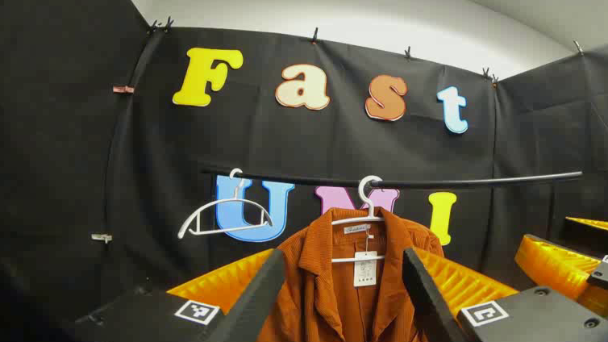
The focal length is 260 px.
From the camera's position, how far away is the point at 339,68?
3.668 ft

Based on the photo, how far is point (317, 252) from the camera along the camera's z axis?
0.46 m

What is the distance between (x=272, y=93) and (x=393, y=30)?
1243 mm

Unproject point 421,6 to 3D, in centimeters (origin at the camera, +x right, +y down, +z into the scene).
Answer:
(94.6, -154.1, 156.9)

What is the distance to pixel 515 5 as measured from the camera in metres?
1.25

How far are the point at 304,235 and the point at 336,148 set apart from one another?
0.64 metres

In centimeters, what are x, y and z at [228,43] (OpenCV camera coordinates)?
(-39.6, -67.9, 108.3)

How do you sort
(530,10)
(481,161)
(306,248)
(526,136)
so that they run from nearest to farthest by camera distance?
1. (306,248)
2. (526,136)
3. (481,161)
4. (530,10)

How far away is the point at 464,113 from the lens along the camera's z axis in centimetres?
106.9

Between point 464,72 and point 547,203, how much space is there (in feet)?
3.01

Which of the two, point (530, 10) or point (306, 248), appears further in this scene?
point (530, 10)

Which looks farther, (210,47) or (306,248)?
(210,47)

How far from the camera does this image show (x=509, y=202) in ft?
3.11

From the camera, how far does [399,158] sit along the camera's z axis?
3.454 ft

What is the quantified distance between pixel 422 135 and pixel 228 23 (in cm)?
157.7

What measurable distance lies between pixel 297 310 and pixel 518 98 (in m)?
1.38

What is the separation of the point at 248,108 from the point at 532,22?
278.2 cm

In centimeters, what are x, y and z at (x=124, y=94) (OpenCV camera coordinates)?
(-89.1, -35.8, 97.8)

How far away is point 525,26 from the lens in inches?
55.59

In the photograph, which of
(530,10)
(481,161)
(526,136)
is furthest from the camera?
(530,10)

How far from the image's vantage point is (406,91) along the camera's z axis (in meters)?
1.10

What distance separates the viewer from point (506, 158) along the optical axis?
940 millimetres
